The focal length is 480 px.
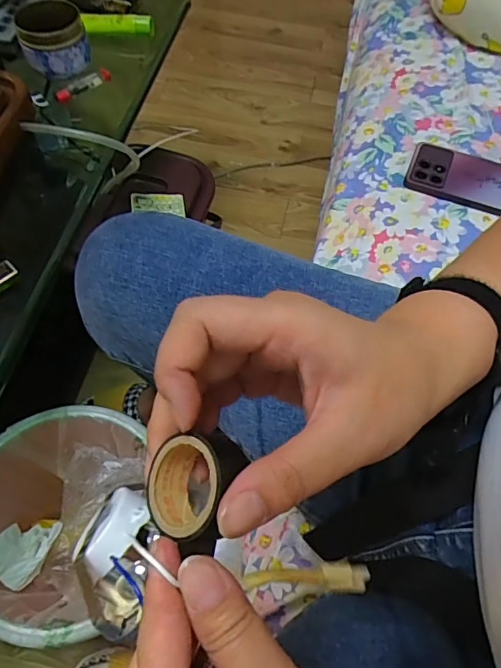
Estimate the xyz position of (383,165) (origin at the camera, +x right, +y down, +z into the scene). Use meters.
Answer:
(0.179, -0.227, 0.647)

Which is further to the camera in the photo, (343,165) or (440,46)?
(440,46)

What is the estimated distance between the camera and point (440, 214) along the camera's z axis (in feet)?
1.975

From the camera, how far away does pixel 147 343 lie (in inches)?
17.06

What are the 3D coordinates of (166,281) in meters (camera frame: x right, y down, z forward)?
(-0.072, -0.045, 0.410)

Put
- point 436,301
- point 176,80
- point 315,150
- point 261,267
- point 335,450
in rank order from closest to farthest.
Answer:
point 335,450, point 436,301, point 261,267, point 315,150, point 176,80

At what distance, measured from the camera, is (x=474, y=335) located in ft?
0.827

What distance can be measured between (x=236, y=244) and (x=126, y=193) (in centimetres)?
38.8

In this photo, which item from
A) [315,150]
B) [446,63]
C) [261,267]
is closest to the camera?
[261,267]

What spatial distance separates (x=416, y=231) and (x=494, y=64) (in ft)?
1.192

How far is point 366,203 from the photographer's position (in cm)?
62.3

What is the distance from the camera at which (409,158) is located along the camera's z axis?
2.099ft

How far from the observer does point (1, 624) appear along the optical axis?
0.499 metres

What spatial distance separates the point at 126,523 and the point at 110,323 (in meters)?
0.267

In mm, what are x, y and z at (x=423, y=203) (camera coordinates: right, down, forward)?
(221, -166, 611)

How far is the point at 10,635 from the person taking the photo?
0.494 metres

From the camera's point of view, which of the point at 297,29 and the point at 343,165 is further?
the point at 297,29

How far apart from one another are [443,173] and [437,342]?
459 mm

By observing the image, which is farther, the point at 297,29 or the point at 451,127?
the point at 297,29

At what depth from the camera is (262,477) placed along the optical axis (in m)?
0.173

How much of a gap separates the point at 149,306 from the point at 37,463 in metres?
0.347

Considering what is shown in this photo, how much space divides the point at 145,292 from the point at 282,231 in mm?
733

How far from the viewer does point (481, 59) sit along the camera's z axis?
29.08 inches
